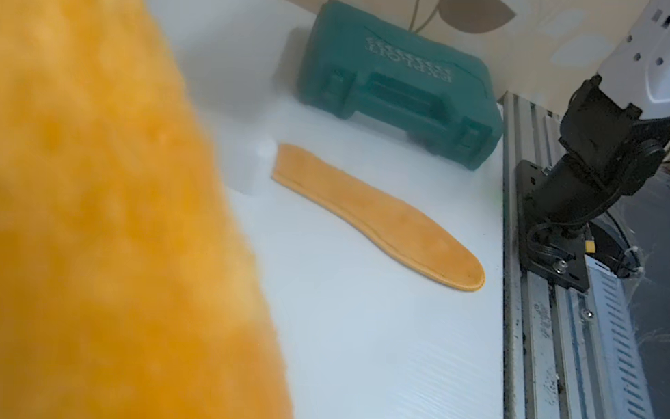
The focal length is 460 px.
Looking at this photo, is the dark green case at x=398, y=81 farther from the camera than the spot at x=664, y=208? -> No.
